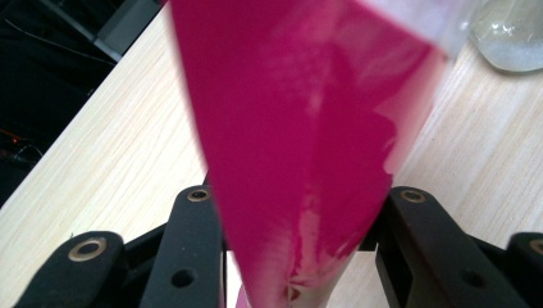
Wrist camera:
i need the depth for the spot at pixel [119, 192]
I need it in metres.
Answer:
Around 0.280 m.
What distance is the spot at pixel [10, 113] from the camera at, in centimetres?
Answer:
Around 118.9 cm.
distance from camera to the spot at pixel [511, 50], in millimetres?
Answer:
Around 157 mm.
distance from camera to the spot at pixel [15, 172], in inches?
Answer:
Around 47.5 in.
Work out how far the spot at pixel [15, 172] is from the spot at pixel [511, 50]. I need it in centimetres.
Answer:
Around 164.0 cm.
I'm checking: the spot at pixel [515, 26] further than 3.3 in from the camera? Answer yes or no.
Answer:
Yes.
